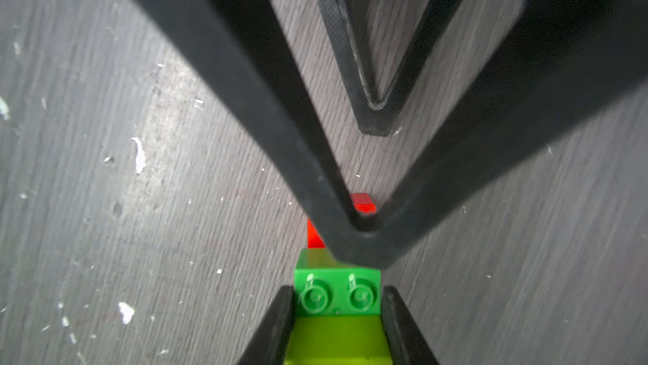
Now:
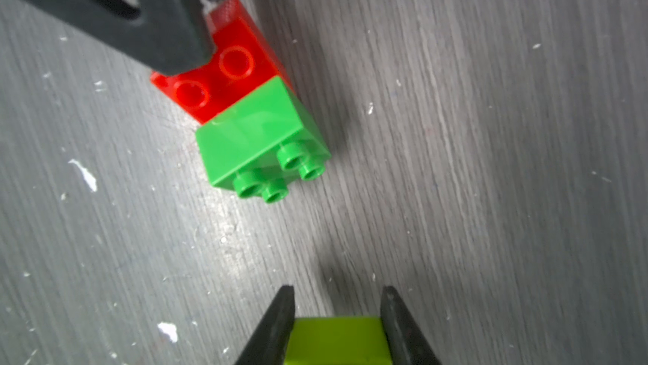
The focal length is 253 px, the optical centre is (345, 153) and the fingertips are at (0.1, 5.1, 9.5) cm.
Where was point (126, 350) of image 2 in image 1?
[75, 307]
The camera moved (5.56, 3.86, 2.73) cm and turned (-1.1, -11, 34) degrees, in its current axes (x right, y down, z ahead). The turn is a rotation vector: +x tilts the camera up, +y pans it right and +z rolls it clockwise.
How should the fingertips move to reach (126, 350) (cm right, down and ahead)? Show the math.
Same point in image 1: (75, 307)
Lens distortion: small
Corrected for the turn = (75, 307) rotated by (1.1, 11, -34) degrees = (268, 377)
Parallax in x = 268 − 126 = 142 px
Pixels from centre = 268 − 345 = -77 px
Depth = (focal length × move right − pixels from centre × move ahead) / parallax = (253 × 5.56 − (-77) × 2.73) / 142 = (1406.68 − (-210.21)) / 142 = 1616.89 / 142 = 11.4 cm
Right of the camera ≈ -9.9 cm
Down from the camera ≈ 8.3 cm
Offset = (right, down, depth) − fingertips = (-9.9, 8.3, 11.4) − (0.1, 5.1, 9.5) = (-10.0, 3.2, 1.9) cm
Would the fingertips close on that exact spot? no
